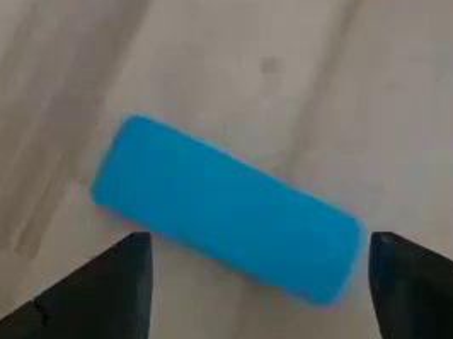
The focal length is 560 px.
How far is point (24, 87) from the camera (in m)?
0.128
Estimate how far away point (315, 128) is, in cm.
13.7
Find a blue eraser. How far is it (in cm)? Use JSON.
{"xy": [213, 205], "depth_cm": 12.2}
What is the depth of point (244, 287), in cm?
13.2
